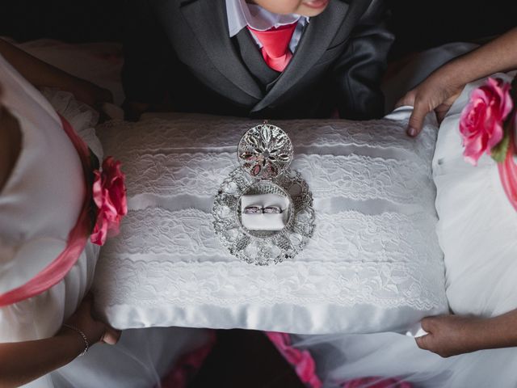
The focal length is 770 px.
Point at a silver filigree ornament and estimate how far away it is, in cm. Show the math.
Position in the image: (264, 184)
Endpoints: (262, 263), (266, 123)
Apparent size = sqrt((266 - 262)^2 + (263 - 123)^2) = 140 px
True size ≈ 16.3 cm
Distance from the camera = focal length * true size / apparent size = 770 * 16.3 / 140 = 89.7 cm
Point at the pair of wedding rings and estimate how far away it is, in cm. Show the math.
Position in the image: (262, 210)
Endpoints: (244, 210), (281, 210)
Apparent size = 281 - 244 = 37 px
True size ≈ 4.2 cm
Distance from the camera = focal length * true size / apparent size = 770 * 4.2 / 37 = 87.4 cm
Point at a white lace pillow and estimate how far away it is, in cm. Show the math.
Position in the image: (301, 291)
Endpoints: (107, 242), (432, 230)
Apparent size = sqrt((432 - 107)^2 + (242 - 230)^2) = 325 px
True size ≈ 37.5 cm
Distance from the camera = focal length * true size / apparent size = 770 * 37.5 / 325 = 88.8 cm
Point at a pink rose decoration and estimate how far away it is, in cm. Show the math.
Position in the image: (108, 200)
Endpoints: (103, 244), (112, 158)
Apparent size = sqrt((112 - 103)^2 + (244 - 158)^2) = 86 px
True size ≈ 9.1 cm
Distance from the camera = focal length * true size / apparent size = 770 * 9.1 / 86 = 81.5 cm
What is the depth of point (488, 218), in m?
0.852
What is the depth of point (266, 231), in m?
0.877
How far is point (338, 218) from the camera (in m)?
0.879
